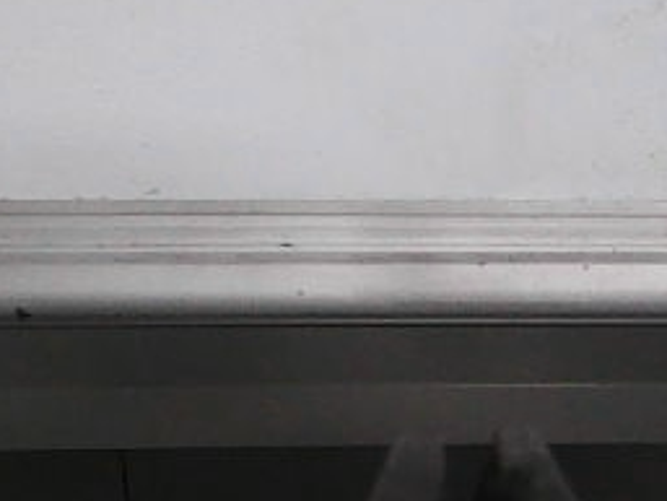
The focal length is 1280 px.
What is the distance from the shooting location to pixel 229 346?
8.50 inches

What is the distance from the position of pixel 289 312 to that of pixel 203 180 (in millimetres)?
27

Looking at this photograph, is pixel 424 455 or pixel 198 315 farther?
pixel 198 315

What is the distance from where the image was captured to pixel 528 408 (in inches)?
8.48

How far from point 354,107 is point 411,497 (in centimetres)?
12.6

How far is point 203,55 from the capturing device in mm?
217

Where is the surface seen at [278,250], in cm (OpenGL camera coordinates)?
(-0.9, 0.0, -21.6)

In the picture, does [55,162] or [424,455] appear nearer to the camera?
[424,455]

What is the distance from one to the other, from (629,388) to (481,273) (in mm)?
32

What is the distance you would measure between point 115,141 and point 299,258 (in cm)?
3.6

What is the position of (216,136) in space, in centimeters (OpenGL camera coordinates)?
(-1.9, 1.9, -21.7)

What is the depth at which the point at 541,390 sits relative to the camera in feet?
0.70

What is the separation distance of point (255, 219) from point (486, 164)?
4.0 centimetres

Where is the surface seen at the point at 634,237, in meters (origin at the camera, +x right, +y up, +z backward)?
(0.051, 0.002, -0.215)

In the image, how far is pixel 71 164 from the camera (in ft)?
0.71

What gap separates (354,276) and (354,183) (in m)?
0.02

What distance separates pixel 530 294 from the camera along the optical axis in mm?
213

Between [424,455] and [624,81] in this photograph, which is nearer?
[424,455]

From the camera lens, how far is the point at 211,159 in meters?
0.22

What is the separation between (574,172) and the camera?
0.706 feet

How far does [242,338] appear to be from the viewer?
0.21 metres
